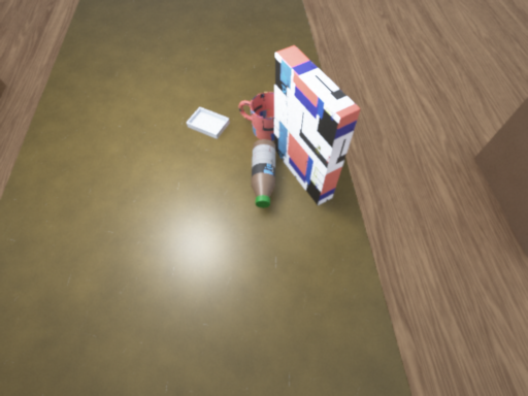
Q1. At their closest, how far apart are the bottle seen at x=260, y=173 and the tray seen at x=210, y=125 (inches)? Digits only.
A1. 4.0

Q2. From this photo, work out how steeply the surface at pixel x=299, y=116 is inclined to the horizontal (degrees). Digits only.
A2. 90

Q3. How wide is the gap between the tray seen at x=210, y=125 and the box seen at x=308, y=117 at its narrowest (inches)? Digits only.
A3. 5.4

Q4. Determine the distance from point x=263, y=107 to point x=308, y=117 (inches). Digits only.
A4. 10.4

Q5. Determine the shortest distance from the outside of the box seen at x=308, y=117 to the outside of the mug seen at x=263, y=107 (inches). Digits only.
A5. 0.8

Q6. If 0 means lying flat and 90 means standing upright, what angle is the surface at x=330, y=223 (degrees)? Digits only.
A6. 0

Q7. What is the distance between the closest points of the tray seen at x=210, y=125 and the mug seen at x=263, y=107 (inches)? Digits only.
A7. 1.3

